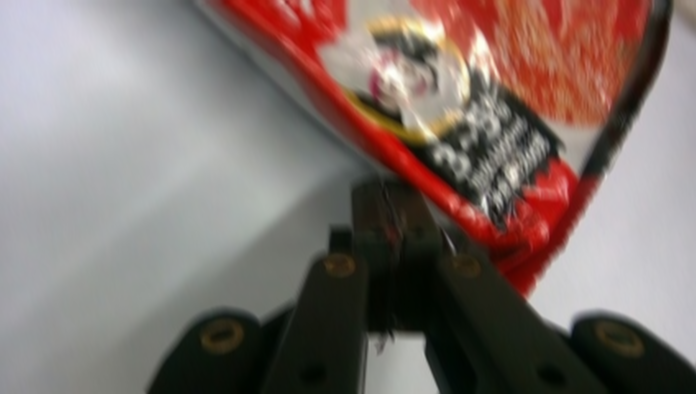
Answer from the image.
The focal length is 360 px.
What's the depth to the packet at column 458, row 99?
The distance between the camera and the packet at column 458, row 99 comes out to 9.0 cm.

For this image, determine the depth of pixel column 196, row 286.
The distance from the camera to pixel column 196, row 286 is 10.0 cm.

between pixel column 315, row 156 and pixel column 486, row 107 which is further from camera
When pixel column 315, row 156 and pixel column 486, row 107 are compared by camera distance, the farther is pixel column 315, row 156.

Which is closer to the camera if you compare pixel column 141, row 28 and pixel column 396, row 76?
Between pixel column 141, row 28 and pixel column 396, row 76, the one closer to the camera is pixel column 396, row 76.

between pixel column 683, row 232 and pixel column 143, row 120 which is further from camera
For pixel column 683, row 232 versus pixel column 143, row 120, the deeper object is pixel column 683, row 232.

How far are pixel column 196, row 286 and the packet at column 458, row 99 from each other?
As the crow flies, pixel column 196, row 286 to the packet at column 458, row 99 is 8.7 cm.

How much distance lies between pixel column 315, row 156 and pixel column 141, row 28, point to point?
A straight line from pixel column 315, row 156 to pixel column 141, row 28 would be 7.1 cm long.

